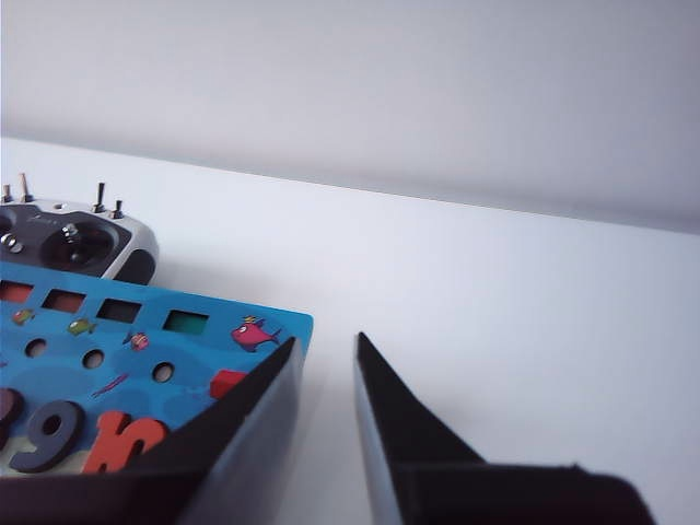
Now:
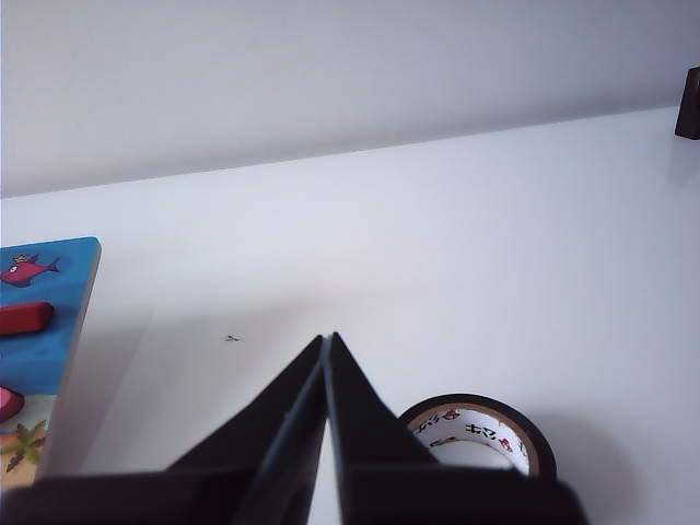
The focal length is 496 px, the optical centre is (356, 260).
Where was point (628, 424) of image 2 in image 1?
out of view
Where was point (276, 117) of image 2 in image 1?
[458, 160]
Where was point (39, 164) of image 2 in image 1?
[232, 149]
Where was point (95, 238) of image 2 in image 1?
[310, 316]
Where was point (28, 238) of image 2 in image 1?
[219, 232]
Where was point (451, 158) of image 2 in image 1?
[630, 256]
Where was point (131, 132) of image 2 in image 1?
[320, 142]
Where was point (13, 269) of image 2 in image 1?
[243, 329]
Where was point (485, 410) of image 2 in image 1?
out of view
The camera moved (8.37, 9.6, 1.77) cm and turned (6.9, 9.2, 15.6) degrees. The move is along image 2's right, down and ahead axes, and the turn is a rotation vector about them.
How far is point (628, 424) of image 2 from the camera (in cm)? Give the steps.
Same point in image 1: out of view, so can't triangulate
Depth: about 21.6 cm
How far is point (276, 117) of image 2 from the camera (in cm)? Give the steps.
Same point in image 1: (458, 160)
Lens distortion: small
With the camera's turn undone = (458, 160) rotated by (-6.9, -9.2, -15.6) degrees = (355, 209)
Shift in y = 209 - 117 = 92 px
Pixels from centre = 209 - 260 = -51 px
Depth = (focal length * move down - pixels from centre * move ahead) / shift = (496 * 9.6 - (-51) * 1.77) / 92 = (4761.6 - (-90.27)) / 92 = 4851.87 / 92 = 52.7 cm
